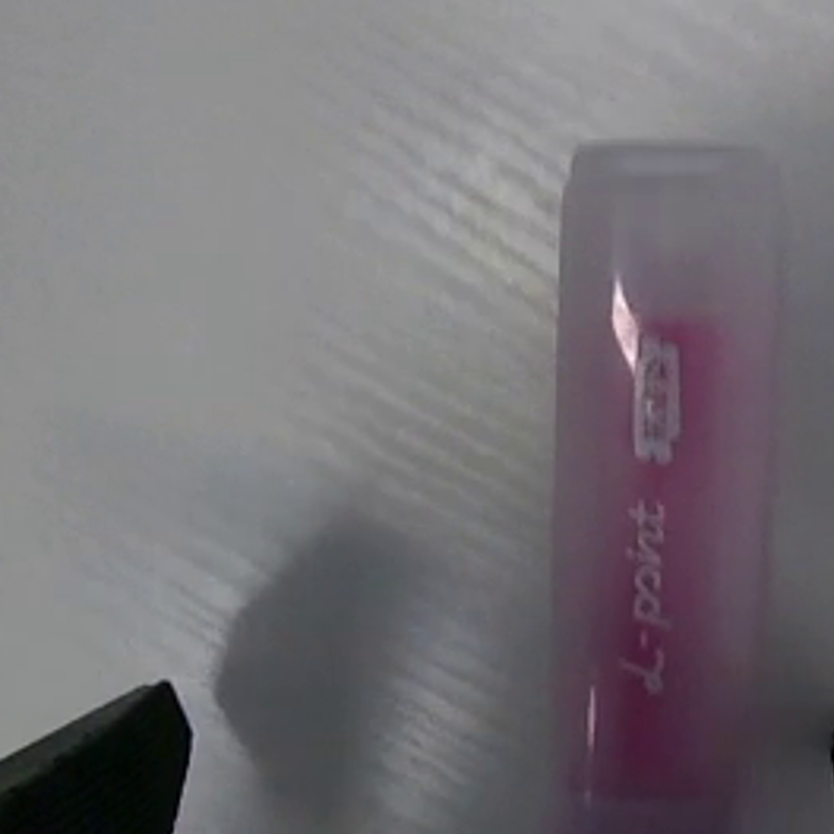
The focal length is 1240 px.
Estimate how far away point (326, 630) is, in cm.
15.4
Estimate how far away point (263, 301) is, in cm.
14.6
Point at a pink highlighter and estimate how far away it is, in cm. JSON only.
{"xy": [668, 225], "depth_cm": 13.2}
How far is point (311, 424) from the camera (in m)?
0.15
